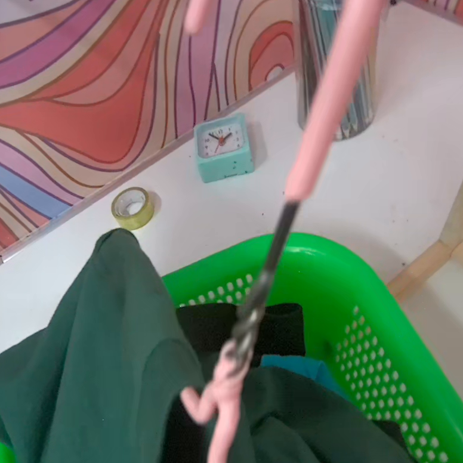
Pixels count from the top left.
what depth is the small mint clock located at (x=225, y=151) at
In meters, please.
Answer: It's roughly 0.427 meters from the lens.
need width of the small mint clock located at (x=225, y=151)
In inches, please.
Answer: About 2.4 inches across.
